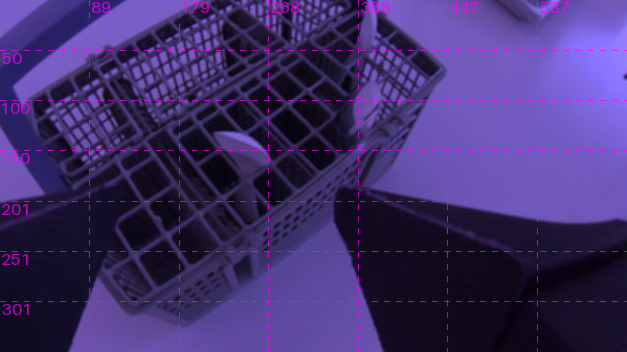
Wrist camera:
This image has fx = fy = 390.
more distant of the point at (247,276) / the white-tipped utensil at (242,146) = point at (247,276)
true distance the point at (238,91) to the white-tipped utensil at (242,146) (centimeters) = 4.8
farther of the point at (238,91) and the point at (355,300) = point at (355,300)
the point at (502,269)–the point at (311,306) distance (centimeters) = 23.4
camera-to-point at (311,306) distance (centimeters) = 27.4
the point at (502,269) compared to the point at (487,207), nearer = point at (502,269)
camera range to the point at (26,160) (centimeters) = 12.6
